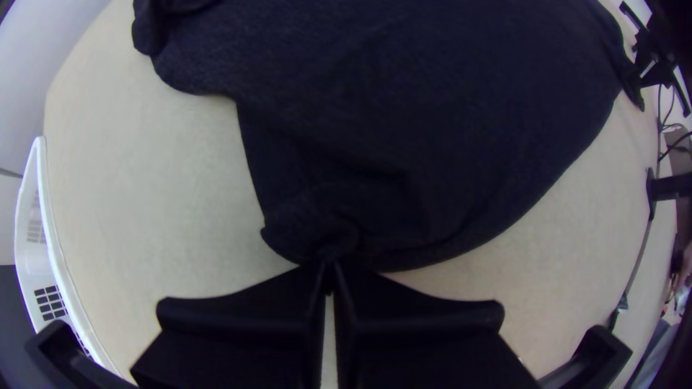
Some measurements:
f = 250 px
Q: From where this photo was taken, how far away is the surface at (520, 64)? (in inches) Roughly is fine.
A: ~4in
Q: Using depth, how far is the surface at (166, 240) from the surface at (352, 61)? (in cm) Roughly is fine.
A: ~15cm
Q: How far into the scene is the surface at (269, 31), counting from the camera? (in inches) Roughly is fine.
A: ~5in
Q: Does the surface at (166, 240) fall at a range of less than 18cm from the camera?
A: yes
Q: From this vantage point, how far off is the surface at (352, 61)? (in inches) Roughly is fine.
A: ~5in
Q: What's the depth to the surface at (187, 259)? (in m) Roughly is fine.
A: ~0.13m
